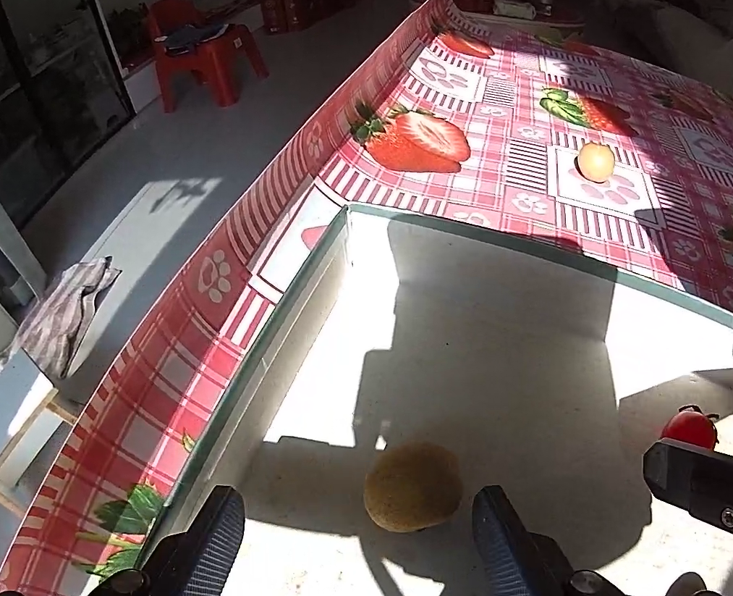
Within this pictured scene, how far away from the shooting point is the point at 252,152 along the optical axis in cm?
141.7

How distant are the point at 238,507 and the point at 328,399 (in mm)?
56

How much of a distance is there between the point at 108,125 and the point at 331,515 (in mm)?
1995

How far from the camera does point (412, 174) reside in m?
0.25

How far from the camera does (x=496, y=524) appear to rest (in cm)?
8.9

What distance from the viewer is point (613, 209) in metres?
0.23

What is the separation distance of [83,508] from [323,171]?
0.588 ft

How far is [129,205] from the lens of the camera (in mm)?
1288

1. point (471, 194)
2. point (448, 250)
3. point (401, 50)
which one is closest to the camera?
point (448, 250)

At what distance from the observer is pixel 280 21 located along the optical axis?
253.5 cm

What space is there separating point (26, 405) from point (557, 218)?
2.657ft

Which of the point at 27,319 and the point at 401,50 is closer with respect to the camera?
the point at 401,50

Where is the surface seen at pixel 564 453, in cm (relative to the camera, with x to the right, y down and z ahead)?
(6.7, 5.0, 13.2)

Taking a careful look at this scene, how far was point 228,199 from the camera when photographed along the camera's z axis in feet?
4.07

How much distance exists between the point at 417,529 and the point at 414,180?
0.18 metres

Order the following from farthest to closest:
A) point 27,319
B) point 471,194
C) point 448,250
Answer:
point 27,319
point 471,194
point 448,250

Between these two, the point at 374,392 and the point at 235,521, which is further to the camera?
the point at 374,392

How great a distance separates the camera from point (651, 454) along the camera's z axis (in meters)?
0.11

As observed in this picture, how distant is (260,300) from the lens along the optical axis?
0.17m

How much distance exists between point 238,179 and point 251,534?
4.339 feet

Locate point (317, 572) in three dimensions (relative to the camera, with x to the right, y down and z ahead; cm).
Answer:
(-1.4, 7.9, 11.1)

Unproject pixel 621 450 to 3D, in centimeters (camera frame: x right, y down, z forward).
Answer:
(9.0, 4.9, 13.1)

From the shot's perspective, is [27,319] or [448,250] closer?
[448,250]
